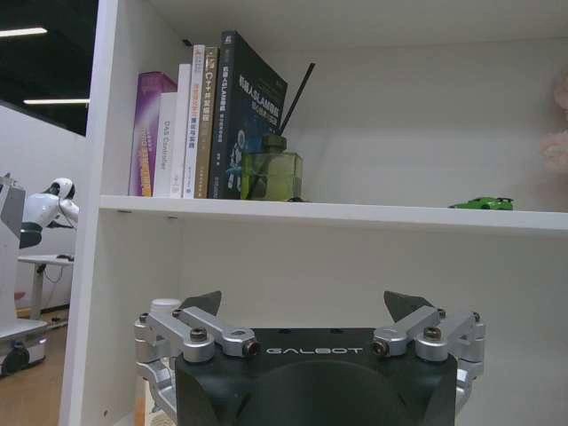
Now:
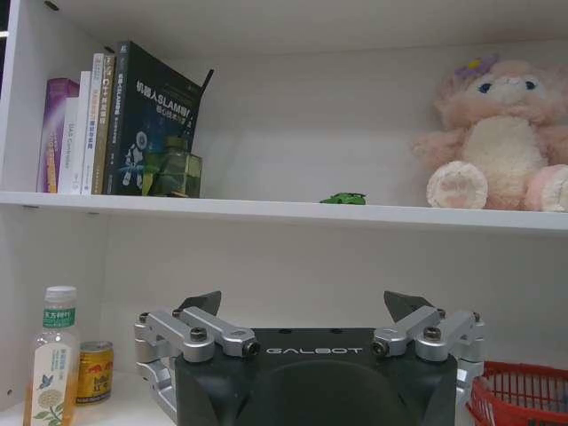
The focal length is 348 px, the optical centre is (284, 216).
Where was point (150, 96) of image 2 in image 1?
[248, 91]
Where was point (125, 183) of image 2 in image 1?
[230, 186]
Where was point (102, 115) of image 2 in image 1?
[205, 112]
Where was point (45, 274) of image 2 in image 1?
[134, 285]
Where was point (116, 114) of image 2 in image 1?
[222, 111]
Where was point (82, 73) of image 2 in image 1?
[181, 66]
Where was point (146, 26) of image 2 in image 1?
[240, 16]
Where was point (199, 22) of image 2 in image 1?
[300, 12]
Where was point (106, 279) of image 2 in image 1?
[182, 287]
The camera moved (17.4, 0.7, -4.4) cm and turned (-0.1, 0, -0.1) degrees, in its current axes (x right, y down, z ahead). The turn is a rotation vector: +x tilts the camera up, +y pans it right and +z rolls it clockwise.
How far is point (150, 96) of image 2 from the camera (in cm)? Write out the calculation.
Match in image 1: (248, 91)
Lens distortion: small
Corrected for the turn = (248, 91) rotated by (0.1, 0, 0.1) degrees = (248, 90)
Parallax in x = 248 − 150 = 98 px
Pixels from centre = 248 − 284 = -36 px
Depth = (focal length × move right − pixels from centre × move ahead) / parallax = (348 × 17.4 − (-36) × (-4.4)) / 98 = (6055.2 − 158.4) / 98 = 5896.8 / 98 = 60.2 cm
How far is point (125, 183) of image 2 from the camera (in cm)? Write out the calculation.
Match in image 1: (230, 186)
Lens distortion: small
Corrected for the turn = (230, 186) rotated by (0.1, 0, 0.1) degrees = (230, 185)
Parallax in x = 230 − 125 = 105 px
Pixels from centre = 230 − 284 = -54 px
Depth = (focal length × move right − pixels from centre × move ahead) / parallax = (348 × 17.4 − (-54) × (-4.4)) / 105 = (6055.2 − 237.6) / 105 = 5817.6 / 105 = 55.4 cm
